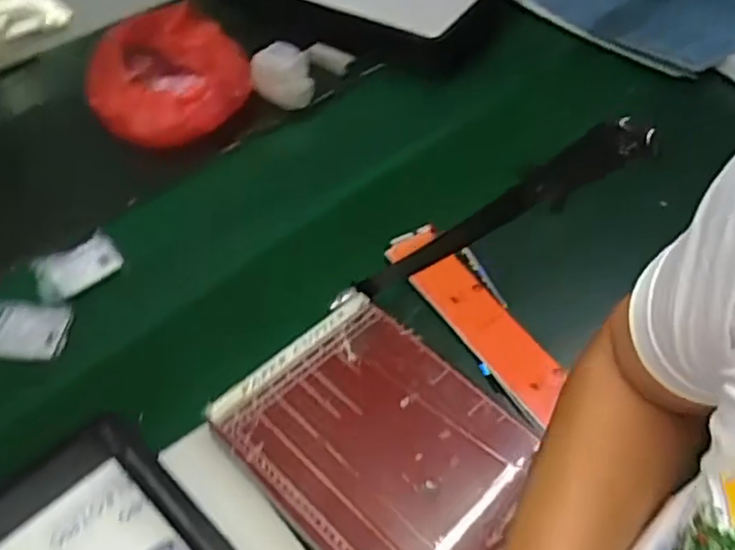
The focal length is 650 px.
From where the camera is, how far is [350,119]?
3.658 feet

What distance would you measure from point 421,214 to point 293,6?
434 mm

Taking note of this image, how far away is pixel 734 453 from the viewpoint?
0.855ft

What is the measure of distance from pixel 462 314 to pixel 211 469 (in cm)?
37.8

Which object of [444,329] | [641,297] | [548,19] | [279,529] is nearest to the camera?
[641,297]

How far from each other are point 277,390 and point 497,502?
0.265 meters

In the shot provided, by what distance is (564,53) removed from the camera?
122.7 centimetres

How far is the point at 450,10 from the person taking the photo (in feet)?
4.824

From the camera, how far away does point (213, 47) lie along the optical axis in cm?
110.0

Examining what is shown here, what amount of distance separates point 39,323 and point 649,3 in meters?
1.268

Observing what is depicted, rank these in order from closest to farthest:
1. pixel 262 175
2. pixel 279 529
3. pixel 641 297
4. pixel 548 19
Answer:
pixel 641 297 < pixel 279 529 < pixel 262 175 < pixel 548 19

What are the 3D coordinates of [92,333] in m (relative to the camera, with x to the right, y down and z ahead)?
(-0.384, 0.082, 0.886)

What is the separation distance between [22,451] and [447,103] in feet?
2.797

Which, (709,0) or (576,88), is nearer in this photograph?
(576,88)

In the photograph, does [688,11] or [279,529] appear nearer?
[279,529]

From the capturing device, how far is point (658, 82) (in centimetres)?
119.0

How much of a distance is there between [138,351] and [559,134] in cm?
79.1

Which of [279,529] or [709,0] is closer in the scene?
[279,529]

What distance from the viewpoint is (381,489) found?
0.662 m

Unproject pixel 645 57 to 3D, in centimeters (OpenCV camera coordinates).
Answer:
(50.2, -39.4, 122.0)

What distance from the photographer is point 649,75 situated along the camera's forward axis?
1.200 metres

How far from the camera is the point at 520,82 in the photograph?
3.851 feet

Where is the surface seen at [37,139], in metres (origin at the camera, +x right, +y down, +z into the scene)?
(-0.520, -0.214, 1.009)
